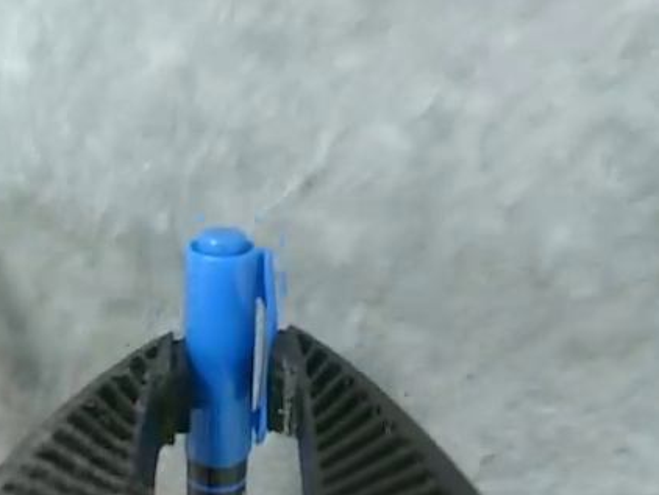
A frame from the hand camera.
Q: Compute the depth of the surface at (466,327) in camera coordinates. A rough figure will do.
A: 17 cm
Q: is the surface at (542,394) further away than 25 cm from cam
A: Nope
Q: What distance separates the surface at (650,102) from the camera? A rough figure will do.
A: 17 cm
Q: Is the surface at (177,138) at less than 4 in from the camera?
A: Nope
